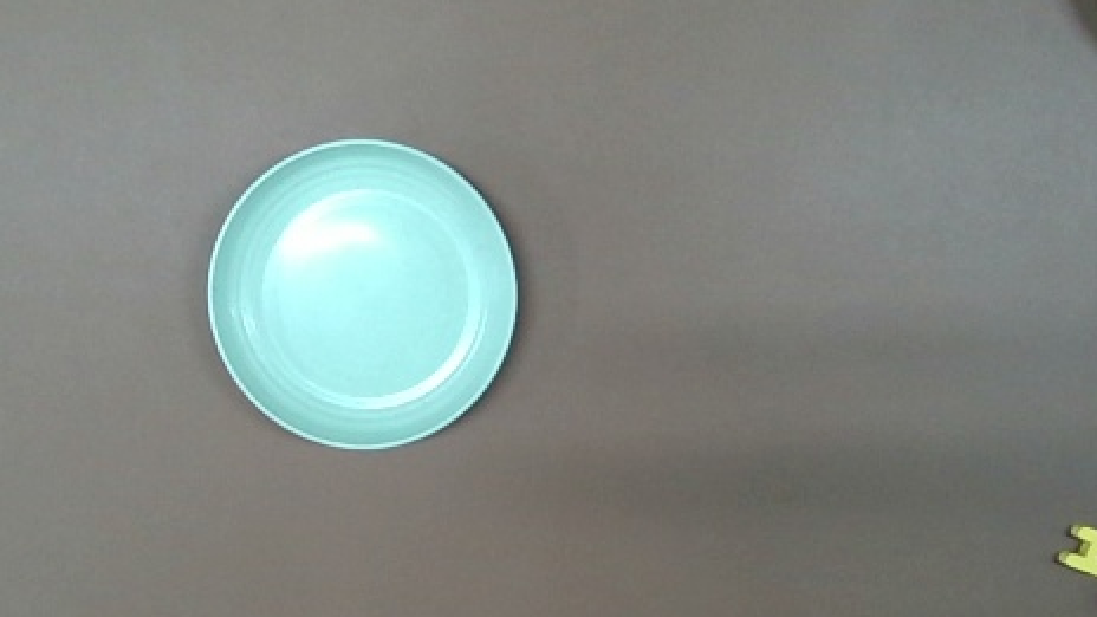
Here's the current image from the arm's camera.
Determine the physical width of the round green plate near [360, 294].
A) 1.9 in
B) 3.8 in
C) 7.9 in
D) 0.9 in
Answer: C) 7.9 in
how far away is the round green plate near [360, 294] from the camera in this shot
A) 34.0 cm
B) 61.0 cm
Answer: B) 61.0 cm
